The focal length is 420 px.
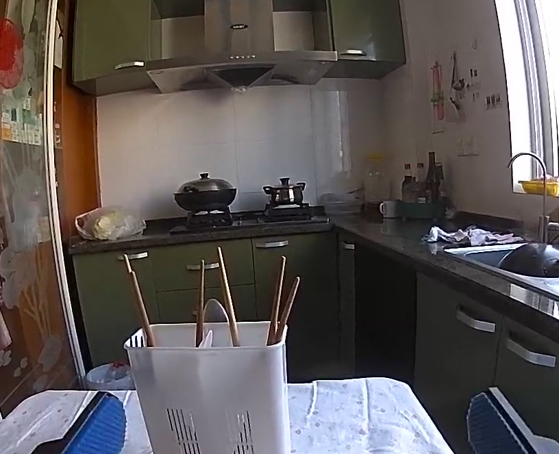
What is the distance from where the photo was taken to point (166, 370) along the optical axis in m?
0.35

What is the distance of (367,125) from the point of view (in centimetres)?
254.4

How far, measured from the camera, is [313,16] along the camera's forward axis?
233.0 centimetres

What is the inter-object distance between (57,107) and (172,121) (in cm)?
72.6

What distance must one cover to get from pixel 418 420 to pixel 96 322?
6.016 feet

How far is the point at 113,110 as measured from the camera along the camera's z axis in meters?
2.36

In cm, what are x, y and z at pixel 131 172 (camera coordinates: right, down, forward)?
(-88.1, -33.8, 240.9)

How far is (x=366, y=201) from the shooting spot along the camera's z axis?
2.52 metres

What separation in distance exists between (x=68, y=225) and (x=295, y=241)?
1.13m

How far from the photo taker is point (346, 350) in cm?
196.2

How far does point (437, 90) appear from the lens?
194.6cm

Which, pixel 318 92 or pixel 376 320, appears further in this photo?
pixel 318 92

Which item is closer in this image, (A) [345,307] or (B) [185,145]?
(A) [345,307]

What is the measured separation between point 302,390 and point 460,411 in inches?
20.25

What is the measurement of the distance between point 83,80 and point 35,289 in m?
1.14

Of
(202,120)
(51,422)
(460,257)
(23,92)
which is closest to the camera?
(51,422)

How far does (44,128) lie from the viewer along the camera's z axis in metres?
1.70

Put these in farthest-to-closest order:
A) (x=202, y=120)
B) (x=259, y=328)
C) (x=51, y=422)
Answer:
(x=202, y=120)
(x=51, y=422)
(x=259, y=328)

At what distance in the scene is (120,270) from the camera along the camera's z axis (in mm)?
1900

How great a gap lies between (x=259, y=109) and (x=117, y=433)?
8.127ft

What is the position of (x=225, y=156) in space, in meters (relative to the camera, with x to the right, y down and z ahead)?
(-0.320, -0.419, 2.462)

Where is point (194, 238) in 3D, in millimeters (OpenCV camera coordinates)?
(-393, 49, 1925)

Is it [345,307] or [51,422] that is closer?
[51,422]
